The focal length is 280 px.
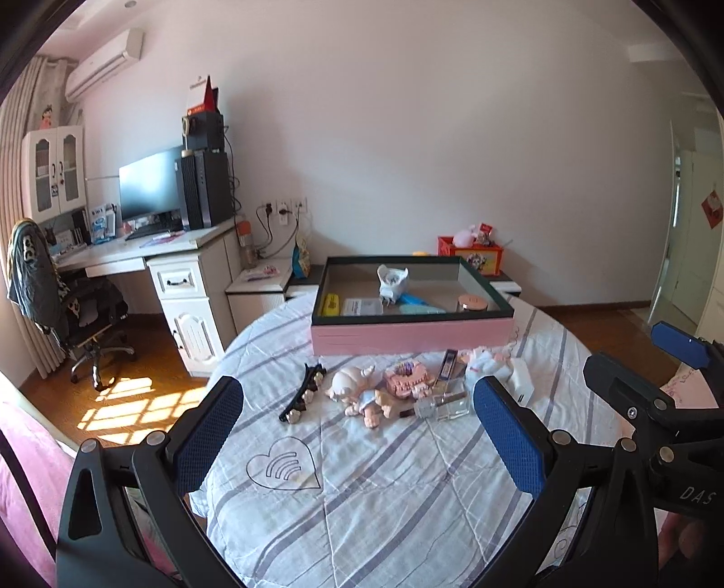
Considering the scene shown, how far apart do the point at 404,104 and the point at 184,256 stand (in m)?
1.293

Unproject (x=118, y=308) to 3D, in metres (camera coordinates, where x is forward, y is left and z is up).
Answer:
(1.216, 1.424, -0.064)

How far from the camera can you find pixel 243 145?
1256 millimetres

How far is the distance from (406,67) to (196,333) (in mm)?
1726

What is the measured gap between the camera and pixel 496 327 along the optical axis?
0.348 metres

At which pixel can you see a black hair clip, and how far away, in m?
[304, 398], 0.276 m

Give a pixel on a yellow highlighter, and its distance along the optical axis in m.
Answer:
[330,304], 0.445 m

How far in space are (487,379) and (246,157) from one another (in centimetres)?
156.7

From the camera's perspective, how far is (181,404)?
3.571ft

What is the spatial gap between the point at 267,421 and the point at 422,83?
5.287 feet

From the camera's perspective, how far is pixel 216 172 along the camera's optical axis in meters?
1.120

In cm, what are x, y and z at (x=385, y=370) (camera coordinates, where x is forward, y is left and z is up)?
(33.1, -3.6, -8.8)

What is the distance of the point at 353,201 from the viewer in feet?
4.650

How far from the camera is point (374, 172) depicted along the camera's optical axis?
1351 millimetres

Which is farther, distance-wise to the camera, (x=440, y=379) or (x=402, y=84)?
(x=402, y=84)

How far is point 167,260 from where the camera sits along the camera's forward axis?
966mm

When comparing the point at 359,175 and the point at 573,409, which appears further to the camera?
the point at 359,175

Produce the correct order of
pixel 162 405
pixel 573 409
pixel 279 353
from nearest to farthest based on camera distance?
pixel 573 409 < pixel 279 353 < pixel 162 405

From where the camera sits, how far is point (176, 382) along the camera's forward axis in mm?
1214
